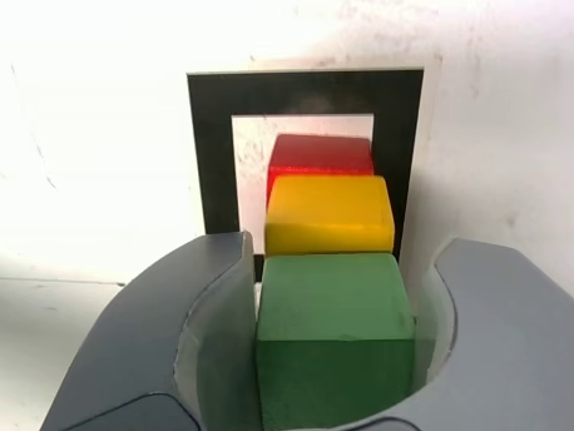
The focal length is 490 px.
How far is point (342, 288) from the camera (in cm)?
13.5
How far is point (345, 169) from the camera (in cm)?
18.1
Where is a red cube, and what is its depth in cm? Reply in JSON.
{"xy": [306, 155], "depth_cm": 19.3}
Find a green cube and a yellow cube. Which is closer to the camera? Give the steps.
Green cube: at (335, 343), depth: about 11.9 cm
Yellow cube: at (317, 213), depth: about 15.7 cm
Compare the depths: 11.9 < 15.7
Closer: green cube
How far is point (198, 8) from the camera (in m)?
0.192
